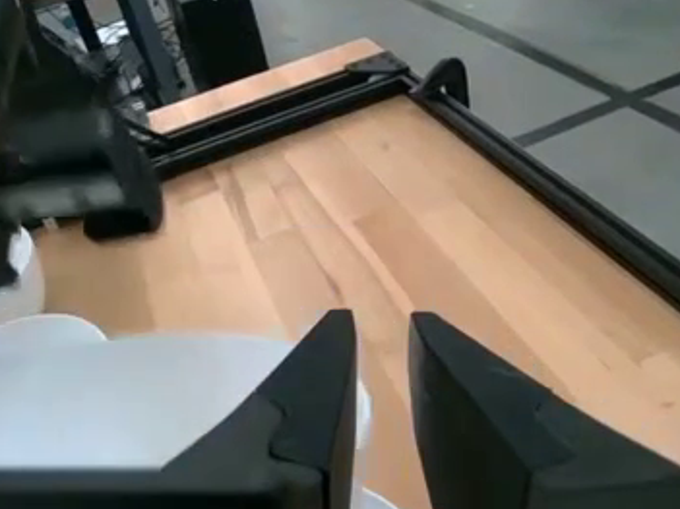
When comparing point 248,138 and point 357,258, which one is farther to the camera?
point 248,138

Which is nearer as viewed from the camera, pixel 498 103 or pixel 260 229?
pixel 260 229

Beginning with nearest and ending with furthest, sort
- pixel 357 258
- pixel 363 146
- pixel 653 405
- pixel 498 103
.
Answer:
1. pixel 653 405
2. pixel 357 258
3. pixel 363 146
4. pixel 498 103

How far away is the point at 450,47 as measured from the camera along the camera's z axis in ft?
9.284

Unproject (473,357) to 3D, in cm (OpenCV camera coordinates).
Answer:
(1.8, 1.4, 8.5)

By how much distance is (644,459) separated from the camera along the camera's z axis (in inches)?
2.44

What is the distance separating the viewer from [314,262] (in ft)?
1.753

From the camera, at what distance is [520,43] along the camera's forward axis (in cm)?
273.9

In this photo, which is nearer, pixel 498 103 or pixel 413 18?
pixel 498 103

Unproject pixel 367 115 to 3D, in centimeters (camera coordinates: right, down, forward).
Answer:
(3.1, -16.0, 71.1)

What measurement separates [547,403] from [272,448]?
3.2 centimetres

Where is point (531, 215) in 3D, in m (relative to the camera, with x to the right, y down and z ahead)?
(0.161, -0.033, 0.526)

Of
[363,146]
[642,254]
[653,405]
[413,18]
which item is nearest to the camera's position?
[653,405]

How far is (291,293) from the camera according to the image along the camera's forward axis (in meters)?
0.510

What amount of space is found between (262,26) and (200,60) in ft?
3.937

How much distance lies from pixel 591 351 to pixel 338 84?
46.1 centimetres

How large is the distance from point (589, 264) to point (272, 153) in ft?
1.181

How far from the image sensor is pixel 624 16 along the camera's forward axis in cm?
274.3

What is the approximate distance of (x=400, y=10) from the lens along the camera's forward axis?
325.0 centimetres

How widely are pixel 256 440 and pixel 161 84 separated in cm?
234.3

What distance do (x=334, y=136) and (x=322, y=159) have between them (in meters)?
0.045

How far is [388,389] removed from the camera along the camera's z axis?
42.3cm

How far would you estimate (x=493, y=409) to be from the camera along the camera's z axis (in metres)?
0.071
